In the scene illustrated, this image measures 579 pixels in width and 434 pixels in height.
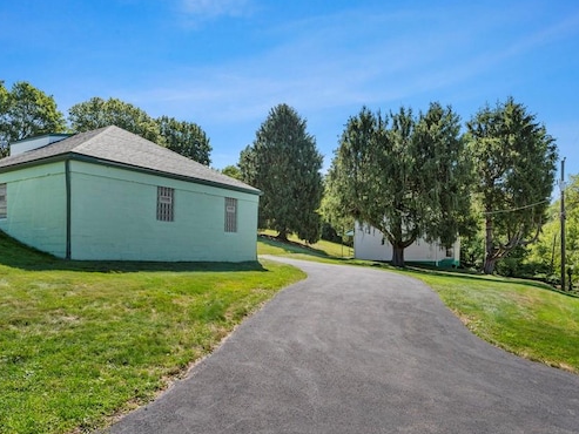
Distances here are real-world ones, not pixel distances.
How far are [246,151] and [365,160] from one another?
19.7 metres

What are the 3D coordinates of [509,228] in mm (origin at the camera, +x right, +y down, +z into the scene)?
(18031, 922, 32171)

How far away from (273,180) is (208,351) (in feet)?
113

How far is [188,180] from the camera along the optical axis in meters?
17.4

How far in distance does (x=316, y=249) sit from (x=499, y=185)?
1814 cm

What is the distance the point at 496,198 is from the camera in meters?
32.8

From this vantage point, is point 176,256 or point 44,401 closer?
point 44,401

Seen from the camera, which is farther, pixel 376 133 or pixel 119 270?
pixel 376 133

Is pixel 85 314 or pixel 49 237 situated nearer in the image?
pixel 85 314

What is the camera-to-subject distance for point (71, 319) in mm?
7105

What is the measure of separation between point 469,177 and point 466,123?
39.8ft

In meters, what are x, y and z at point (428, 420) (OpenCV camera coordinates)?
(1.82, 2.68, 5.10)

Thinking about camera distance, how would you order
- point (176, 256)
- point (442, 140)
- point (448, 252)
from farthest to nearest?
point (448, 252), point (442, 140), point (176, 256)

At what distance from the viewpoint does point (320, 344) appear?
7764 mm

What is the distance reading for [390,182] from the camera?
85.4 ft

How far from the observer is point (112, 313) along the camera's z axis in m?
7.73

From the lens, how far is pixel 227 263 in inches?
728

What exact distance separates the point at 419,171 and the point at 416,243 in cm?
1249

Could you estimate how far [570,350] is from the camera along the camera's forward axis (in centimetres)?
906

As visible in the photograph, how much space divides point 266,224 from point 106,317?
34487mm

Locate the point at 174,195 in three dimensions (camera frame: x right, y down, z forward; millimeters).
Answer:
(-5008, -942, 17058)

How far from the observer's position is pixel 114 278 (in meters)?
10.7

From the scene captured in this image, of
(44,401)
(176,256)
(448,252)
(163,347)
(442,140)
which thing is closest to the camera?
(44,401)
